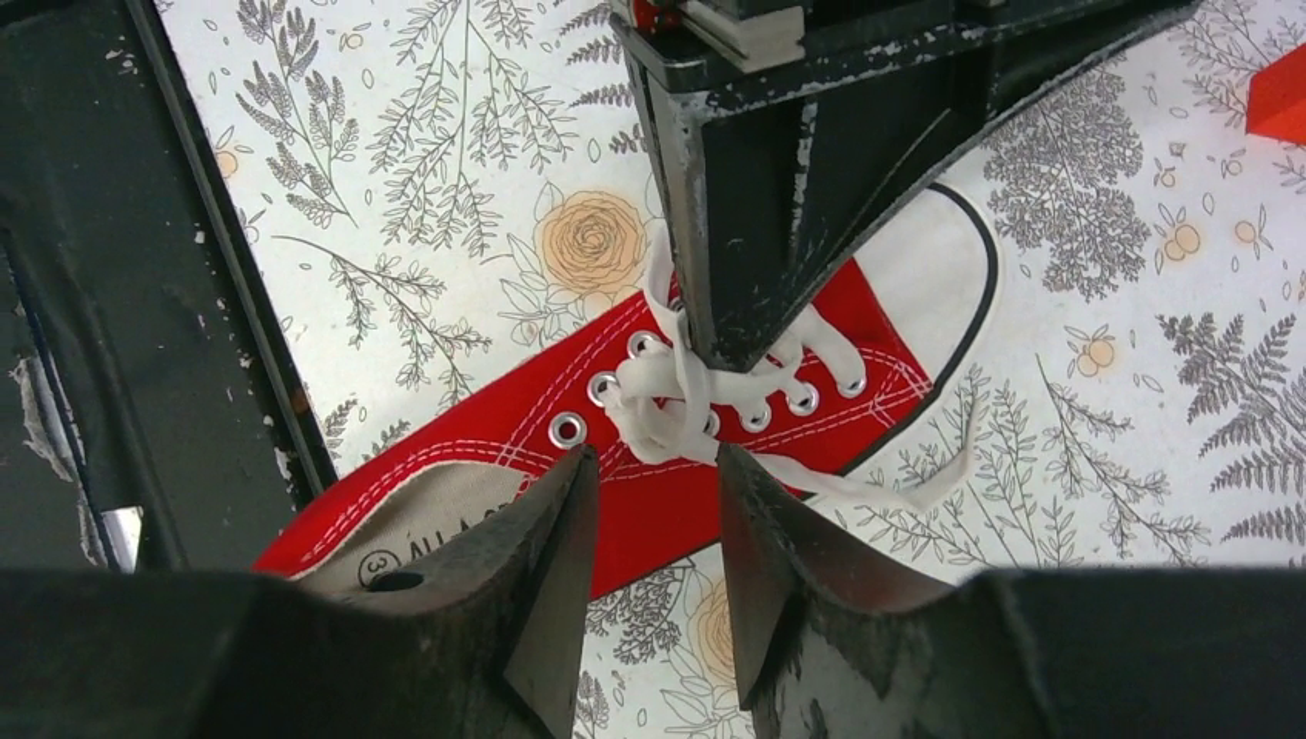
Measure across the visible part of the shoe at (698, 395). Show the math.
Real size ≈ 19.9 cm
Endpoints: (318, 497), (987, 319)
Size in pixels = sqrt((987 - 318)^2 + (497 - 319)^2) = 692 px
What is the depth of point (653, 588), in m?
0.227
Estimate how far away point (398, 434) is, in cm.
23.0
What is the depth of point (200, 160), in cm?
24.2
